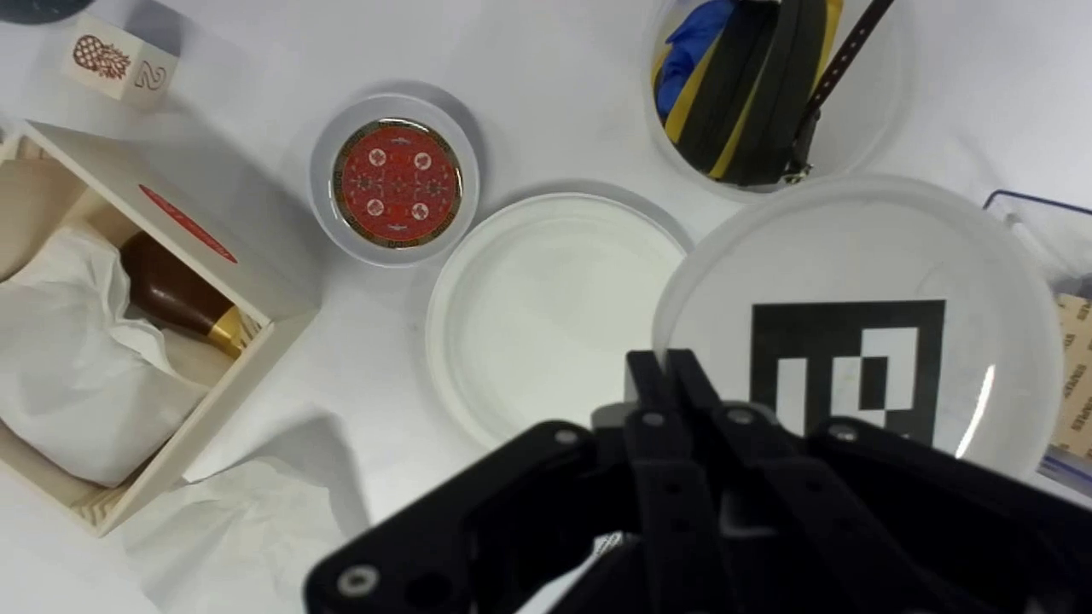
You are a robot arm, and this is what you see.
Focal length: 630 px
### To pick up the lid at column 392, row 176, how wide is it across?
around 8.7 cm

